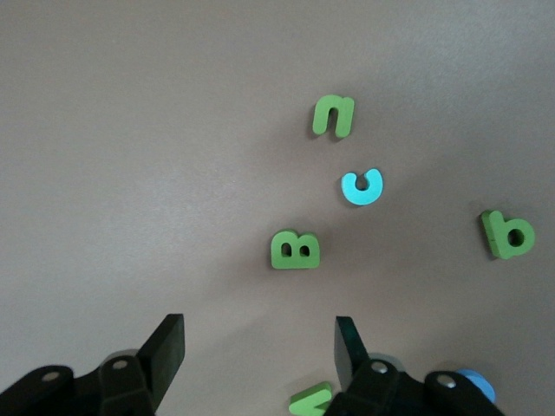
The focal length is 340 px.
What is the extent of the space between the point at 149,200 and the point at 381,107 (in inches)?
6.44

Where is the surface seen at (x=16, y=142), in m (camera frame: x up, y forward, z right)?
(0.047, 0.224, -0.178)

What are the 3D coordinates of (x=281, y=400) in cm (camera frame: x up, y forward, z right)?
(-13.6, 24.0, 0.1)

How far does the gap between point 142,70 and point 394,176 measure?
0.579 feet

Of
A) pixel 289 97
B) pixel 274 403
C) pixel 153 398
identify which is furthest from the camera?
pixel 274 403

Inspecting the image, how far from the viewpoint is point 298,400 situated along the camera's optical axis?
0.762ft

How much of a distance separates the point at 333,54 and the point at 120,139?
0.487 feet

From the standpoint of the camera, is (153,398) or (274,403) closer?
(153,398)

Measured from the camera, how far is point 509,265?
0.727ft

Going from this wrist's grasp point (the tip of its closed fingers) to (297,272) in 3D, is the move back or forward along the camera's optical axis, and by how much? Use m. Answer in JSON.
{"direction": "forward", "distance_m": 0.064}

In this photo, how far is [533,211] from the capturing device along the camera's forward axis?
0.22m

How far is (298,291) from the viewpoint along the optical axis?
22.9 cm

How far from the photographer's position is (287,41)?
0.21m

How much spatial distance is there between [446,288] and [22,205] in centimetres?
29.4

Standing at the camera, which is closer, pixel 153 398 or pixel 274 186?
pixel 153 398

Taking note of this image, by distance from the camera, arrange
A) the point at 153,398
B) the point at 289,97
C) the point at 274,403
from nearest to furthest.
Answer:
the point at 153,398 < the point at 289,97 < the point at 274,403

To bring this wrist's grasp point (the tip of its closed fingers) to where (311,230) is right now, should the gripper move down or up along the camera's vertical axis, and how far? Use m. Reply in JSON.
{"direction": "up", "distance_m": 0.049}

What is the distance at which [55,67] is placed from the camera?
0.22 metres

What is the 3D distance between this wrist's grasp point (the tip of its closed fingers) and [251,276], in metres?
0.07

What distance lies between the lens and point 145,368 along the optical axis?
0.392ft

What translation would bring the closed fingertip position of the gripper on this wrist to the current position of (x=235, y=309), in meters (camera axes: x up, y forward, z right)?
(-0.006, 0.068, -0.021)

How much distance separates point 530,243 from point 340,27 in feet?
0.60

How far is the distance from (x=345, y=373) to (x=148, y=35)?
223 mm

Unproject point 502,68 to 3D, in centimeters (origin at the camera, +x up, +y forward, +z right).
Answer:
(8.9, 20.7, 13.8)

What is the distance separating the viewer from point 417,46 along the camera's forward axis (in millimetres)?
208

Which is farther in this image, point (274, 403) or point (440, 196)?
point (274, 403)

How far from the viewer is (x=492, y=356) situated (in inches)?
9.04
